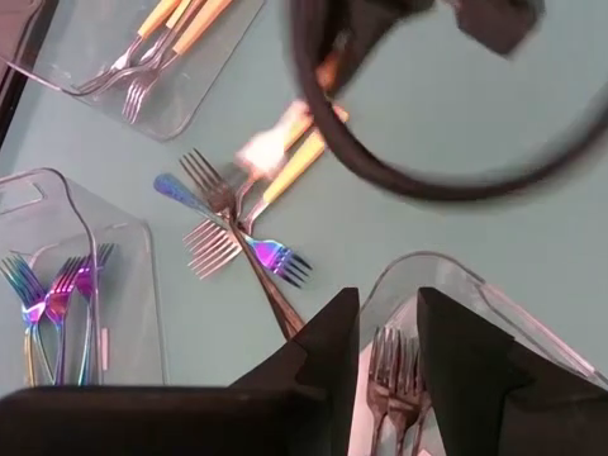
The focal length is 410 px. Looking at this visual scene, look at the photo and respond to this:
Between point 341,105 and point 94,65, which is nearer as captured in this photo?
point 341,105

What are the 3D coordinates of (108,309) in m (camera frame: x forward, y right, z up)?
(0.416, -0.187, -0.079)

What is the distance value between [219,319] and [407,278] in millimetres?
172

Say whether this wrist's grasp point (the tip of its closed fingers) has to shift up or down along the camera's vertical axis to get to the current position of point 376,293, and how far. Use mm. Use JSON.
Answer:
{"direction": "down", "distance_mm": 35}

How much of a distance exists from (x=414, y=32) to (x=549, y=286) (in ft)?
0.869

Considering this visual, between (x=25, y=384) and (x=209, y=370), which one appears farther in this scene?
(x=25, y=384)

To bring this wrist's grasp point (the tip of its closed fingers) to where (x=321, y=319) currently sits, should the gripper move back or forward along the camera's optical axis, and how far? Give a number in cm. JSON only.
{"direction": "back", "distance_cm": 2.5}

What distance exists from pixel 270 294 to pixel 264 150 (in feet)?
0.460

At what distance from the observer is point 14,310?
0.450 m

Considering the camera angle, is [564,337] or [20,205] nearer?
[564,337]

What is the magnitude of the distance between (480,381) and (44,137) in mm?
555

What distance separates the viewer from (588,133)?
1.041 feet

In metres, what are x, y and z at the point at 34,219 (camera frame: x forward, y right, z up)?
(0.471, -0.287, 0.009)

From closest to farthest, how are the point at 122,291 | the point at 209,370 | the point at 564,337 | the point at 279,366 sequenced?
the point at 279,366 < the point at 564,337 < the point at 209,370 < the point at 122,291

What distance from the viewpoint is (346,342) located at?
2.85 inches

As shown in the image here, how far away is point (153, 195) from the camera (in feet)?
1.421

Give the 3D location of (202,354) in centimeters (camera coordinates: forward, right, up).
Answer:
(37.6, -9.0, -11.3)

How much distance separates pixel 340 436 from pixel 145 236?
1.283 ft

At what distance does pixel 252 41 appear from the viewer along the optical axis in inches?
17.40

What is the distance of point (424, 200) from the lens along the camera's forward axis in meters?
0.347

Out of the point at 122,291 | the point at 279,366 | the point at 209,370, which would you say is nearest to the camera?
the point at 279,366

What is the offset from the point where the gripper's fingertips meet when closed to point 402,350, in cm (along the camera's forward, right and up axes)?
(21.2, 5.6, -7.7)

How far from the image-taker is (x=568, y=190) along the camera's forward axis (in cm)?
31.2

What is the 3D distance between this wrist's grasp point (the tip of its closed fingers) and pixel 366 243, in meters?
0.249

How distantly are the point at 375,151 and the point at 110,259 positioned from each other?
0.281 m

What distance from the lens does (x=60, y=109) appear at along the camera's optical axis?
50.1 cm

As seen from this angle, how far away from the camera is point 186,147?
435 millimetres
